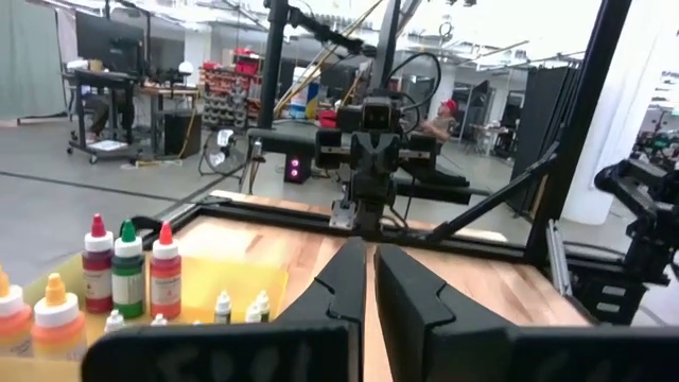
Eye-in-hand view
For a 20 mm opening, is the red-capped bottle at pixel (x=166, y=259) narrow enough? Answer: No
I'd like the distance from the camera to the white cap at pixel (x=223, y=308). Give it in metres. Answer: Close to 0.407 m.
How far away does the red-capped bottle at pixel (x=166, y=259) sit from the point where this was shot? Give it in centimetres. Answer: It's 39.7 cm away.
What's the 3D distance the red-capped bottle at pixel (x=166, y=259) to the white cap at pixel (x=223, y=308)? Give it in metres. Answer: Roughly 0.088 m.
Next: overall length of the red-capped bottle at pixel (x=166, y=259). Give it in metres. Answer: Around 0.117 m, longest side.
